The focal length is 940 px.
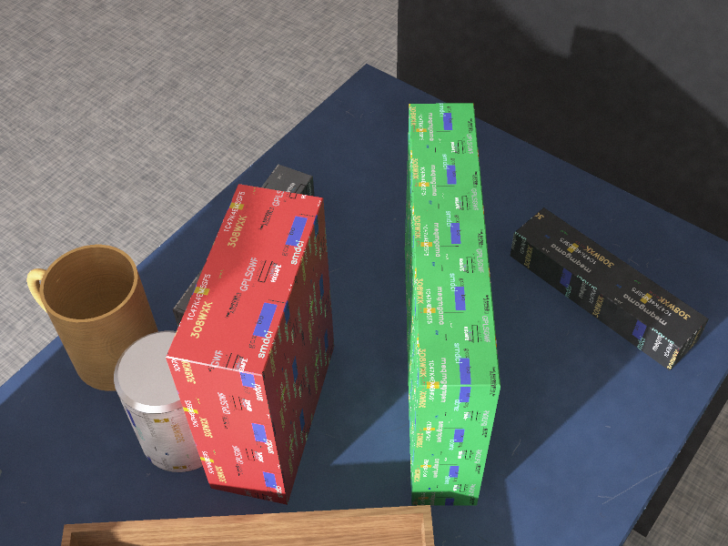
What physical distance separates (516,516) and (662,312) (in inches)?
8.94

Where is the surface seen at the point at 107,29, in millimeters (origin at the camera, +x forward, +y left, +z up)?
(2424, 661, 628)

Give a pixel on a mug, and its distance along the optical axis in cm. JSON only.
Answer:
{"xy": [90, 296], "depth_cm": 84.2}

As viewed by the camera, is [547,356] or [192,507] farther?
[547,356]

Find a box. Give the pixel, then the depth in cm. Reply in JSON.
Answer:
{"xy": [448, 308], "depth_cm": 64.9}

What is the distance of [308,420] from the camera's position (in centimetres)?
79.8

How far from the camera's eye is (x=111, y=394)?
83.4 centimetres

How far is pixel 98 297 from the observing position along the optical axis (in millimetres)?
848

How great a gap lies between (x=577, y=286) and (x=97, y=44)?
1.853 m

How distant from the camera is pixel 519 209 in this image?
3.139ft

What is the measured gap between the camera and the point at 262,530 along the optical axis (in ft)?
2.407

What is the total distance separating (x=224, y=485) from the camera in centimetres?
76.6

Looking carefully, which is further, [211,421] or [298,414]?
[298,414]

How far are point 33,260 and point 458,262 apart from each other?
1.502 metres

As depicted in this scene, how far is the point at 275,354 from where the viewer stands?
0.631 metres

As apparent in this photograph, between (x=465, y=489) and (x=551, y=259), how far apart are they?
244mm

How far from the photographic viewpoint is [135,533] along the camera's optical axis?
0.725 metres

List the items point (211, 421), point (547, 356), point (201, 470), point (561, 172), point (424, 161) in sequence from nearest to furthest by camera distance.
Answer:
1. point (211, 421)
2. point (424, 161)
3. point (201, 470)
4. point (547, 356)
5. point (561, 172)

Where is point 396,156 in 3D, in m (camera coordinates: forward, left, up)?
(1.004, -0.035, 0.124)
